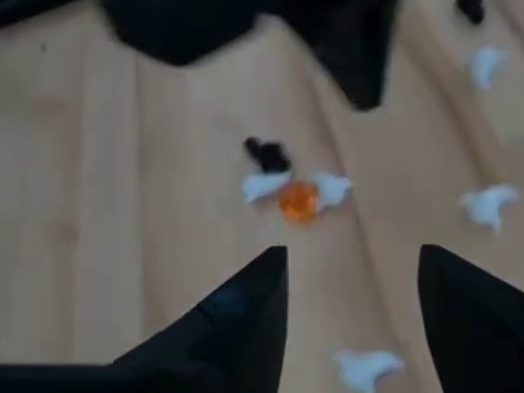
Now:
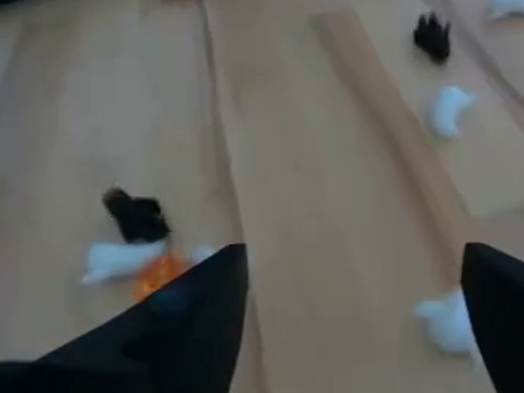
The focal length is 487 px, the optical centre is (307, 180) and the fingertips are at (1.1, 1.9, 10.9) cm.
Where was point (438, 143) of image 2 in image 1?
[475, 93]
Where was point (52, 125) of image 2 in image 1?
[186, 91]
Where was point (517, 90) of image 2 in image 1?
out of view
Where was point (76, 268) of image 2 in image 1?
[234, 192]
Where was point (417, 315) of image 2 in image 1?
[460, 204]
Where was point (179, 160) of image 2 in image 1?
[289, 113]
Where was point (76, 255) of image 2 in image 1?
[232, 183]
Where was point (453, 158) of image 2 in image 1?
[487, 103]
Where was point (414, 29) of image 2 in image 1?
out of view
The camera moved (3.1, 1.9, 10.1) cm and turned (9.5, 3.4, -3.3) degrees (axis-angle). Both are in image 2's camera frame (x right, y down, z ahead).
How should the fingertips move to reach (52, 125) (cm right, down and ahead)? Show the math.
Match in image 1: (186, 91)
Lens distortion: small
Corrected for the turn = (186, 91) rotated by (-9.5, -3.4, 3.3) degrees = (160, 164)
Parallax in x = 160 − 52 = 108 px
Pixels from centre = 160 − 307 = -147 px
Depth = (focal length × move right − pixels from centre × move ahead) / parallax = (487 × 3.1 − (-147) × 10.1) / 108 = (1509.7 − (-1484.7)) / 108 = 2994.4 / 108 = 27.7 cm
Right of the camera = (x − centre x) × depth / focal length = (52 − 307) × 27.7 / 487 = -14.5 cm
Down from the camera = (y − centre y) × depth / focal length = (125 − 180) × 27.7 / 487 = -3.1 cm
From the fingertips = (right, down, depth) − fingertips = (-14.5, -3.1, 27.7) − (1.1, 1.9, 10.9) = (-15.6, -5.0, 16.8) cm
Would the fingertips close on that exact spot? no
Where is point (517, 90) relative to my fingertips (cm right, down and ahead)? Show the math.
Match in image 1: out of view, so can't triangulate
Depth ≈ 24.7 cm
Right of the camera = (x − centre x) × depth / focal length = (517 − 307) × 24.7 / 487 = 10.7 cm
Down from the camera = (y − centre y) × depth / focal length = (90 − 180) × 24.7 / 487 = -4.6 cm
From the fingertips = (right, down, depth) − fingertips = (10.7, -4.6, 24.7) − (1.1, 1.9, 10.9) = (9.6, -6.5, 13.8) cm
Would the fingertips close on that exact spot? no
